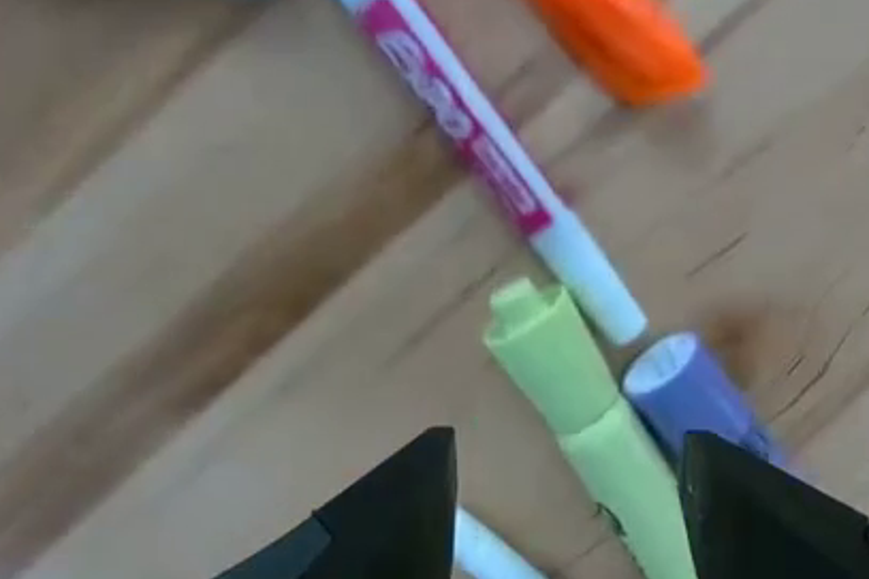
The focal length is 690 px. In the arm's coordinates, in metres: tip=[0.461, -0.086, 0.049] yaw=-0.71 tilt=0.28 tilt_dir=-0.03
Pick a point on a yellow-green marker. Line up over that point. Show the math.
Yellow-green marker: pixel (564, 372)
Spot straight below the gripper: (540, 421)
Offset right in the picture ≈ 0.004 m
Offset up in the picture ≈ 0.010 m
Picture right, in the arm's axes = (cos(yaw), sin(yaw)) = (cos(-0.71), sin(-0.71)) = (0.758, -0.652)
Picture up, in the arm's axes = (-sin(yaw), cos(yaw)) = (0.652, 0.758)
Move = offset right * picture right + offset up * picture up = 0.004 * (0.758, -0.652) + 0.010 * (0.652, 0.758) = (0.010, 0.005) m
Goal = tip + move = (0.461, -0.086) + (0.010, 0.005) = (0.471, -0.081) m
Length of the move = sqrt(0.010^2 + 0.005^2) = 0.011 m
Lined up before the move (within 0.02 m)? 0.011 < 0.02, so yes
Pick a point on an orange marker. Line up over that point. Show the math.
Orange marker: pixel (609, 33)
Spot straight below the gripper: (540, 421)
Offset right in the picture ≈ 0.013 m
Offset up in the picture ≈ 0.072 m
Picture right, in the arm's axes = (cos(yaw), sin(yaw)) = (cos(-0.71), sin(-0.71)) = (0.758, -0.652)
Picture up, in the arm's axes = (-sin(yaw), cos(yaw)) = (0.652, 0.758)
Move = offset right * picture right + offset up * picture up = 0.013 * (0.758, -0.652) + 0.072 * (0.652, 0.758) = (0.057, 0.046) m
Goal = tip + move = (0.461, -0.086) + (0.057, 0.046) = (0.518, -0.040) m
Length of the move = sqrt(0.057^2 + 0.046^2) = 0.073 m
Lined up before the move (within 0.02 m)? 0.073 >= 0.02, so no
